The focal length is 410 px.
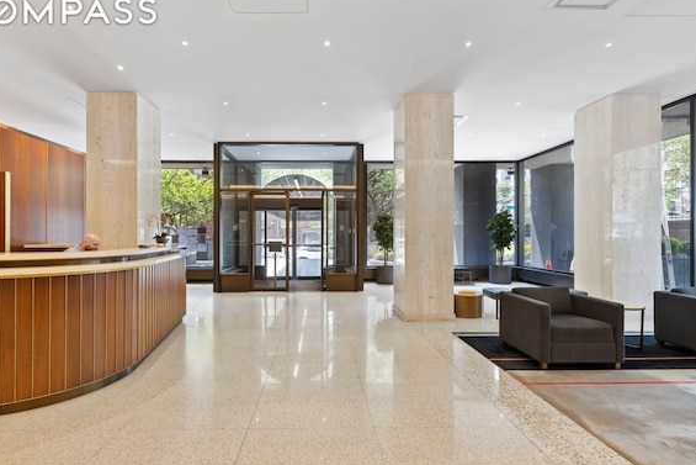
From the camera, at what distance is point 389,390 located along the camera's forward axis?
12.7ft

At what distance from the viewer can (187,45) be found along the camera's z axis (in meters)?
5.16

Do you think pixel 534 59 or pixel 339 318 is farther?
pixel 339 318

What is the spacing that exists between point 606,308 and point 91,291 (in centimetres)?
546

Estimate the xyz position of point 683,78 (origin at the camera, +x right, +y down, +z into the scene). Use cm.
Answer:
(514, -237, 656)

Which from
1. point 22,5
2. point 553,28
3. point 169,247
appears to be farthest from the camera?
point 169,247

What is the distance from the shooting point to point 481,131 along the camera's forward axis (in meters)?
9.61

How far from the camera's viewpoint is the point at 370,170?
13.4 metres

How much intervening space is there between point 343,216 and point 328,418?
7886 mm

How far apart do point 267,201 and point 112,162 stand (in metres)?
4.37

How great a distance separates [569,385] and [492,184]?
10.2 meters

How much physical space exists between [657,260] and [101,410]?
331 inches

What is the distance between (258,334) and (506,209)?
9980 mm

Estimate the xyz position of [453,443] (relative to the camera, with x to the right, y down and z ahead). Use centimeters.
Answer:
(74, 148, 289)

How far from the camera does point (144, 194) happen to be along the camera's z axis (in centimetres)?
700

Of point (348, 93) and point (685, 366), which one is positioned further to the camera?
point (348, 93)

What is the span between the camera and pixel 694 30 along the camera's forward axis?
5099 mm

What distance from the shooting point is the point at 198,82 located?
20.8ft

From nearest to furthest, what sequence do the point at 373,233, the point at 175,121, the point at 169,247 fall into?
the point at 169,247, the point at 175,121, the point at 373,233

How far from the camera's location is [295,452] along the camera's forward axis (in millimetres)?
2730

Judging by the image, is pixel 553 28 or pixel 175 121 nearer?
pixel 553 28

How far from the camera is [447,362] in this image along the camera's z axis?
477 centimetres

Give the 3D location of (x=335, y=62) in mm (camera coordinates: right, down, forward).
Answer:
(-180, -2376, 5742)
